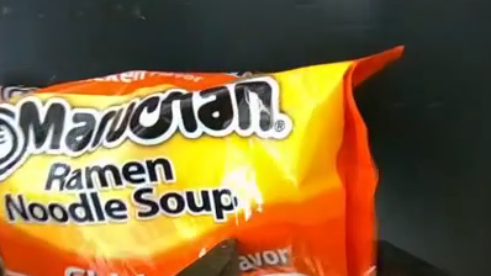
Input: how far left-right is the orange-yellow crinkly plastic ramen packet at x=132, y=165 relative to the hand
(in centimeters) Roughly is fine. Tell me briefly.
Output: Looks like 4 centimetres to the left.
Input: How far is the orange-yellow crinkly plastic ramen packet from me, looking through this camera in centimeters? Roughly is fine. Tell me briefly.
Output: Roughly 10 centimetres.
